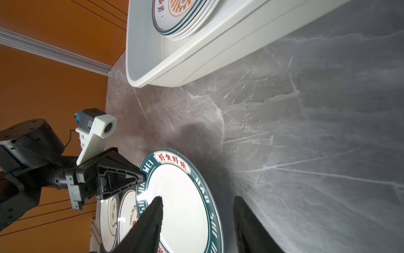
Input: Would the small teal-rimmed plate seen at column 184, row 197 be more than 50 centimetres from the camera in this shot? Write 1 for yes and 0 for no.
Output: 0
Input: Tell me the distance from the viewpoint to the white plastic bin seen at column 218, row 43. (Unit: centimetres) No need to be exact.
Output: 14 centimetres
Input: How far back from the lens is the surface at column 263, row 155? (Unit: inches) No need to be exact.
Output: 7 inches
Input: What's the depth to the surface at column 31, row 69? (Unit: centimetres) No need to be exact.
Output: 61 centimetres
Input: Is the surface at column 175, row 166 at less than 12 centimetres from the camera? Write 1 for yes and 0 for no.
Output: 0
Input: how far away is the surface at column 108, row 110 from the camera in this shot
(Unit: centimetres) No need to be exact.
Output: 69 centimetres
